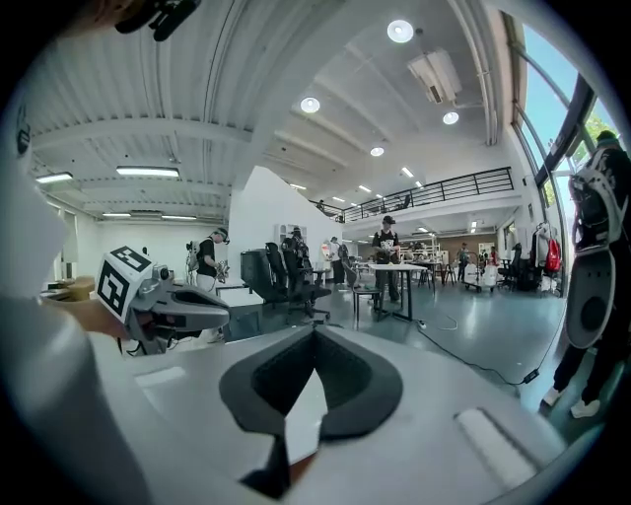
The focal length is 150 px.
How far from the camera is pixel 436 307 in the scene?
2.078m

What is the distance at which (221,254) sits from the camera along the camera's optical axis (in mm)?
4761

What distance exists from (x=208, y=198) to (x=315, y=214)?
3.326m

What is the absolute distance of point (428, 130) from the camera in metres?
3.924

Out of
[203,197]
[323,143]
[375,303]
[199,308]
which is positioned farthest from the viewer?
[323,143]

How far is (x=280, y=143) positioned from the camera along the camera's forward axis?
17.891 ft

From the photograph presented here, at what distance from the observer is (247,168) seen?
2.056 meters

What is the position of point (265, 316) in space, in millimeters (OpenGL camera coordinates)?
(-781, -1006, -2144)

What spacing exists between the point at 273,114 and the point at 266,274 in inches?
93.43

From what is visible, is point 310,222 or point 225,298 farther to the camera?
point 310,222

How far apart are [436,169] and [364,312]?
19.704 feet

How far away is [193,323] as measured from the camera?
154 mm

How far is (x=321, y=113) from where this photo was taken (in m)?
4.185

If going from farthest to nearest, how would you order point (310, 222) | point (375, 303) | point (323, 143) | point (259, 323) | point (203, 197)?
point (323, 143)
point (310, 222)
point (203, 197)
point (375, 303)
point (259, 323)

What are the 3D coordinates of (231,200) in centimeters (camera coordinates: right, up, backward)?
(-180.5, 108.2, -283.6)

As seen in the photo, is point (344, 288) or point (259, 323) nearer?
point (259, 323)

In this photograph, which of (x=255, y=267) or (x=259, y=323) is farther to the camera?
(x=255, y=267)

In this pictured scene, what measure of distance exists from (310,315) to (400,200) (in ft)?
20.142

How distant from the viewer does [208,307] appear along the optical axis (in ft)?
0.591

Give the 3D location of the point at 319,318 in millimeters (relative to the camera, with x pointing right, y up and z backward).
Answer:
(57, -966, -2048)

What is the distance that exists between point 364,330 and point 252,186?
12.150 feet

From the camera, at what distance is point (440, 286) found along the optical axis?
3501mm

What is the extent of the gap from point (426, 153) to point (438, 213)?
8.842 ft
